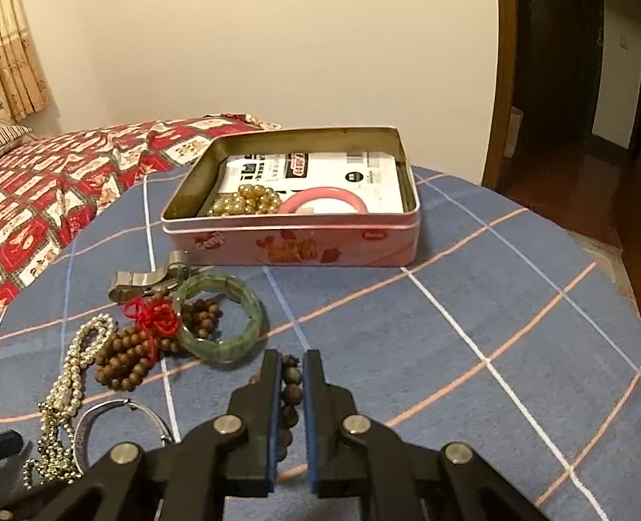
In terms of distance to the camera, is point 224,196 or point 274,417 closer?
point 274,417

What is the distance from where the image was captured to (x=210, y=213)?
0.989ft

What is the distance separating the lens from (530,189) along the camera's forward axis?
146.8 centimetres

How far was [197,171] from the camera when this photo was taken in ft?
0.982

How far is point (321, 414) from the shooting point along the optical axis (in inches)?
3.22

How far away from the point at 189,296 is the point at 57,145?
1017 mm

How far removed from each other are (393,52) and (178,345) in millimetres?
1289

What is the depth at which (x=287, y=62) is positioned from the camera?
4.145 ft

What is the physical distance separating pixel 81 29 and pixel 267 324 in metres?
2.569

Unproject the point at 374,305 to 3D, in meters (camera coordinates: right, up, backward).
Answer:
(0.036, -0.030, -0.221)

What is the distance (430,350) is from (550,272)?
127mm

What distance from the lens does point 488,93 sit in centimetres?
103.1

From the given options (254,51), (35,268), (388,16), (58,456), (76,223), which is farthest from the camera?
(254,51)

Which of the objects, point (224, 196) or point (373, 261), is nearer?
point (373, 261)

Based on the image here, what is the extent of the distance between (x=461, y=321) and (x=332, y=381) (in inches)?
3.71

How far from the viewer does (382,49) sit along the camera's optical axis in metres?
1.084

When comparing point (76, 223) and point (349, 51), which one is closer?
point (76, 223)

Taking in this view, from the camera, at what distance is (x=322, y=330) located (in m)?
0.208

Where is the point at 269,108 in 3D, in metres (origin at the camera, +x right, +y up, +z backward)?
(-0.228, 0.728, -1.456)

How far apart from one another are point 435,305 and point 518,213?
146 mm

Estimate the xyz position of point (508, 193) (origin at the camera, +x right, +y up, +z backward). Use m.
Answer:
(0.933, 0.336, -1.436)

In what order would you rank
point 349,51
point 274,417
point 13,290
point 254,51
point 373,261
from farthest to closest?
point 254,51 > point 349,51 > point 13,290 > point 373,261 > point 274,417

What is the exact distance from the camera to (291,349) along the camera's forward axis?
0.653 feet
